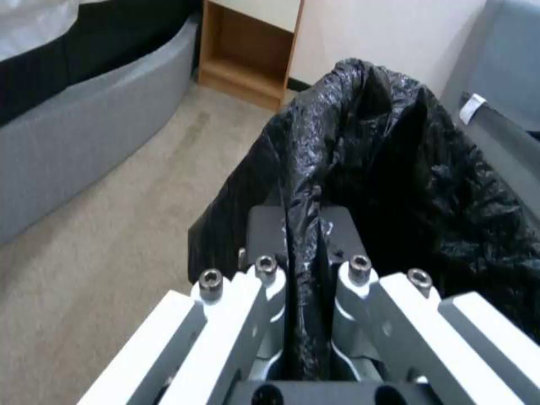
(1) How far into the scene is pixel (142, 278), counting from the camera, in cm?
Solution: Somewhere near 57.2 centimeters.
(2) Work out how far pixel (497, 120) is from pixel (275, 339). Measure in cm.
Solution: approx 127.6 centimeters
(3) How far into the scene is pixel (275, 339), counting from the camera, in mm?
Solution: It's roughly 93 millimeters from the lens.
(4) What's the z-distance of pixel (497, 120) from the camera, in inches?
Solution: The camera is 39.9 inches from pixel (497, 120).
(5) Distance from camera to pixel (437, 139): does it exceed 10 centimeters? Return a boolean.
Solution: true
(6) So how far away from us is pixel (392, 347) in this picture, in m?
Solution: About 0.074 meters.
